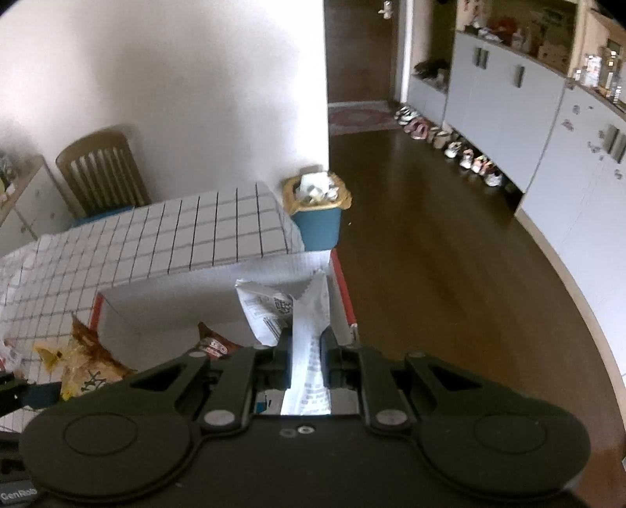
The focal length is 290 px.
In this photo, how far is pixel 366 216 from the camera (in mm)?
1551

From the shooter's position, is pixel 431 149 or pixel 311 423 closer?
pixel 311 423

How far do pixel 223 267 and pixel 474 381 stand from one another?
0.258 meters

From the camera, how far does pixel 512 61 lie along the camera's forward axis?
1044 mm

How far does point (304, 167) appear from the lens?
126.0 cm

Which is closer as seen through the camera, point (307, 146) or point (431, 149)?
point (307, 146)

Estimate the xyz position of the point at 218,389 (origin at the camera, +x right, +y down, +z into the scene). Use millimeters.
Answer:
(-23, 32, 68)

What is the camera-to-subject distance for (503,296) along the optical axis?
1.178 m

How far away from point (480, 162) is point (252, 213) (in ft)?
6.271

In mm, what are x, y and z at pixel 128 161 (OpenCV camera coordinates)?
(-667, -391, 888)

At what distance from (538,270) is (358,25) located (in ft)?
7.878

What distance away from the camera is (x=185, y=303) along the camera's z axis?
1.039 ft

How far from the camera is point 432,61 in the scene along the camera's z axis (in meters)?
2.000

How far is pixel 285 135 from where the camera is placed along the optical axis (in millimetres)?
1119

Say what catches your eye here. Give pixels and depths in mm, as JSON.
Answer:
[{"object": "brown wrapper", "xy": [213, 343], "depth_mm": 287}]

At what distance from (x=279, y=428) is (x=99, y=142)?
1244 millimetres

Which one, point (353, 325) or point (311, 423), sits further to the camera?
point (353, 325)

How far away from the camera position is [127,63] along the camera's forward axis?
0.701m
